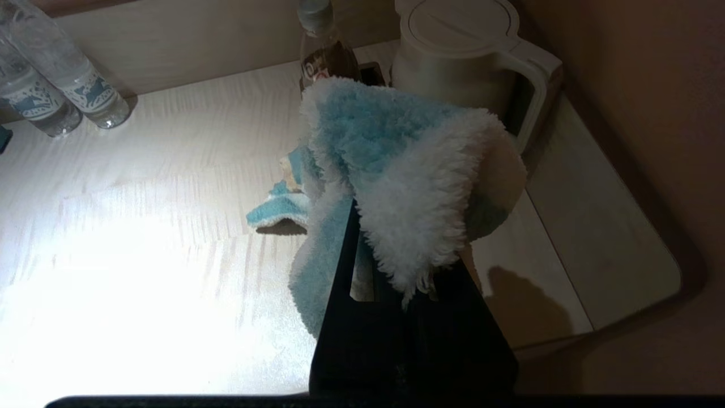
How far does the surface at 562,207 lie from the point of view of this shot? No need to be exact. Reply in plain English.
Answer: Around 39 cm.
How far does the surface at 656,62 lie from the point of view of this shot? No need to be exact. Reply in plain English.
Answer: Around 26 cm.
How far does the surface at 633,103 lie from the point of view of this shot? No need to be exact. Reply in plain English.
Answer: Around 29 cm.
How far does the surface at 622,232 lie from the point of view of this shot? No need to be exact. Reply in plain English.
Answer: Around 30 cm.
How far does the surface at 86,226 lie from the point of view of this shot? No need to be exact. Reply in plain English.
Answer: Around 52 cm.
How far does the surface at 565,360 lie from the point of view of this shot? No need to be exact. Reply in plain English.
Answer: Around 44 cm.
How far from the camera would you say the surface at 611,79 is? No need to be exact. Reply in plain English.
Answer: The camera is 30 cm from the surface at 611,79.
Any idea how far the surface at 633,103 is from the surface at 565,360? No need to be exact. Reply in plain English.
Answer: roughly 31 cm
